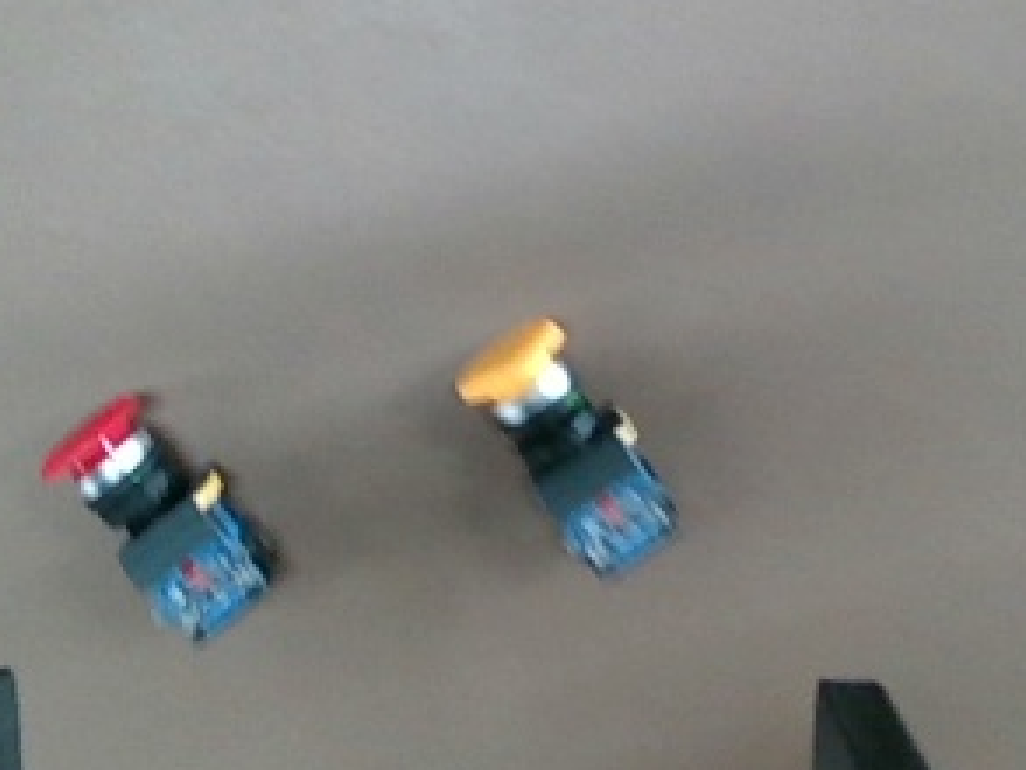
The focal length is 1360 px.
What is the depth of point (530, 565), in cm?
46.6
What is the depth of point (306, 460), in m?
0.459
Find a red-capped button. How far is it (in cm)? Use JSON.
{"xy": [85, 446], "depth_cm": 43.4}
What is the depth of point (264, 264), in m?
0.451
